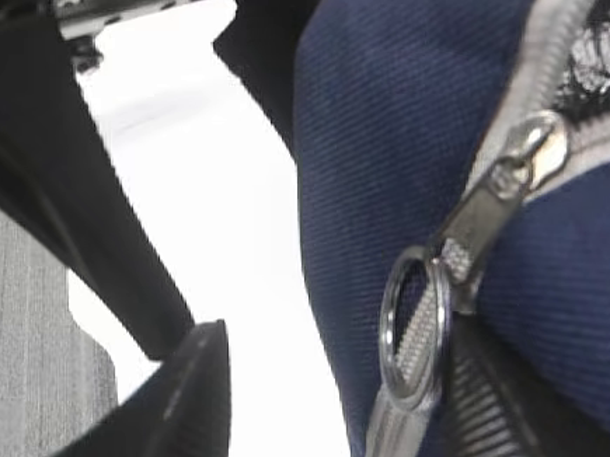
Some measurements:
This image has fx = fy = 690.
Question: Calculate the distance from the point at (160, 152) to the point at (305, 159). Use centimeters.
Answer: 35 centimeters.

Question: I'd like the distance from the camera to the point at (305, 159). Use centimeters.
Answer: 14 centimeters.

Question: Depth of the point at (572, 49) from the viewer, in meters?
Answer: 0.10 meters.

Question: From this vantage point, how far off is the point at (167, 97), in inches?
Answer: 21 inches.

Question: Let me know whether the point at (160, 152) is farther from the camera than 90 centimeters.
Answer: No.

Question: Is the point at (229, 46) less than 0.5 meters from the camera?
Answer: Yes.

